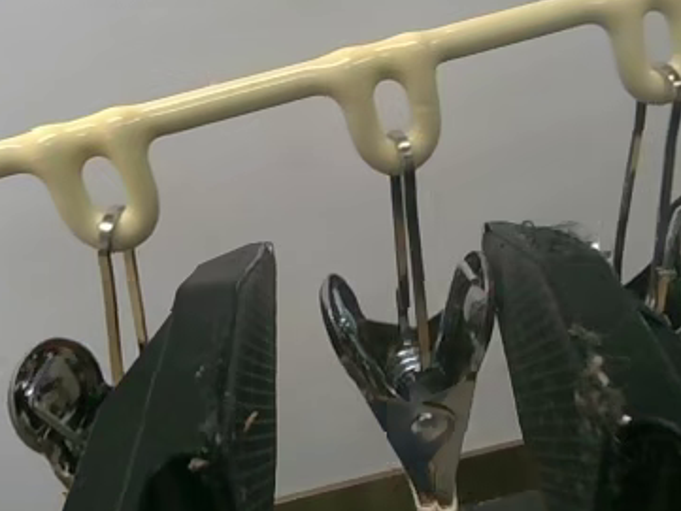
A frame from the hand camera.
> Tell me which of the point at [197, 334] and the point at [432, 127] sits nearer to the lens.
the point at [197, 334]
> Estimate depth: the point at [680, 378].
approx. 7.0 centimeters
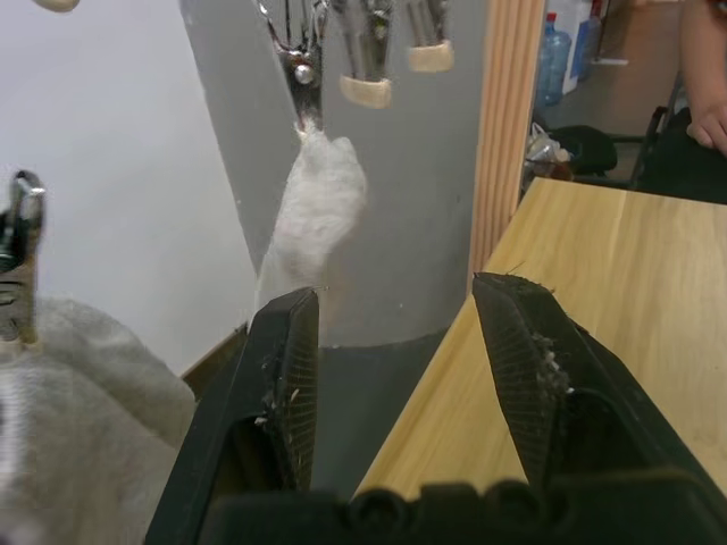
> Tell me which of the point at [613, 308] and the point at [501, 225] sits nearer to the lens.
the point at [613, 308]
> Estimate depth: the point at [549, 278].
approx. 38.2 centimeters
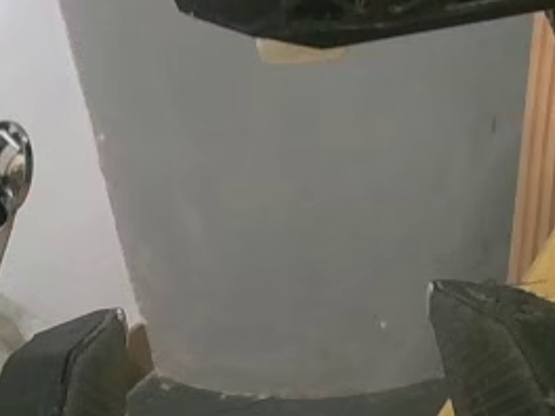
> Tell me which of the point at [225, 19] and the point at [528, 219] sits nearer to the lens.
the point at [225, 19]
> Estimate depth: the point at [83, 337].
approx. 8.8 centimeters
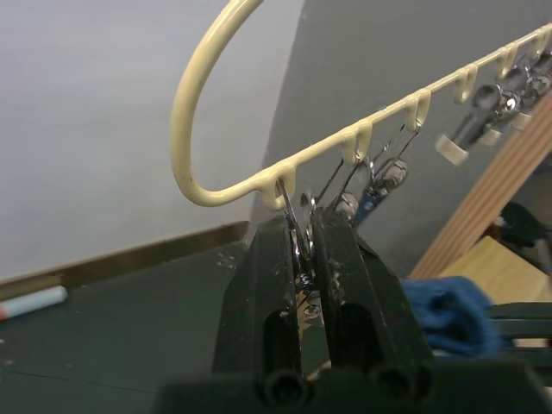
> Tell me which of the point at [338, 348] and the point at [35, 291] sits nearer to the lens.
the point at [338, 348]
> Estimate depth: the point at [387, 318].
approx. 6.4 centimeters
